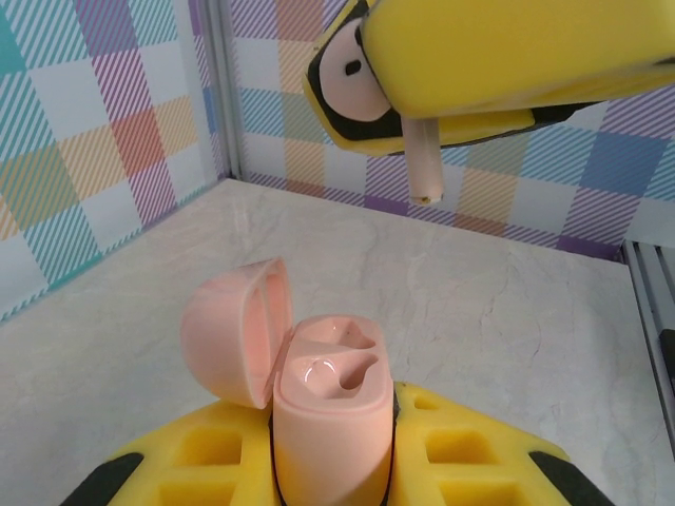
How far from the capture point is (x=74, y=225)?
1.928ft

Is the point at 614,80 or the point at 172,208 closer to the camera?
the point at 614,80

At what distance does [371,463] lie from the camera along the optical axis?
6.4 cm

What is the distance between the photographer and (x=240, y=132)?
2.782 ft

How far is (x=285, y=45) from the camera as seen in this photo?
72.1 cm

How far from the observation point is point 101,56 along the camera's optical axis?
571 millimetres

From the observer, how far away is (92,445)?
14.62 inches

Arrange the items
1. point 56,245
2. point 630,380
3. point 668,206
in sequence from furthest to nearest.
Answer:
point 668,206 → point 56,245 → point 630,380

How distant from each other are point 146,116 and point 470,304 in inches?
22.57

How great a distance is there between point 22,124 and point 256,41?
1.341ft

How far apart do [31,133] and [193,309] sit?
1.913 ft

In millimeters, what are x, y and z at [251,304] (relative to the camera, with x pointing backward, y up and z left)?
(-72, -9, 14)

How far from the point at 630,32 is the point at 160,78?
29.41 inches

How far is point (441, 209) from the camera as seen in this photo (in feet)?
2.494

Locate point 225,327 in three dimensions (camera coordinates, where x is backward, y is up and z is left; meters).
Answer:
(-0.064, -0.011, 0.016)

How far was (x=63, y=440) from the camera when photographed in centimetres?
37.5

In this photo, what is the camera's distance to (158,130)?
69.4 cm

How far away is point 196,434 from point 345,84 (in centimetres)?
6.4

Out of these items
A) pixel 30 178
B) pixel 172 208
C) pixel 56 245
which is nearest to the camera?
pixel 30 178

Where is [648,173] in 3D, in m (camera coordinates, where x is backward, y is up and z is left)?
(-0.595, 0.118, -0.460)

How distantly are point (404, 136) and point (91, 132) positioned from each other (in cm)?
64.0

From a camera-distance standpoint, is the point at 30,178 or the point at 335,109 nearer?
the point at 335,109

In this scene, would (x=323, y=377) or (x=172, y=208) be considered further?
(x=172, y=208)
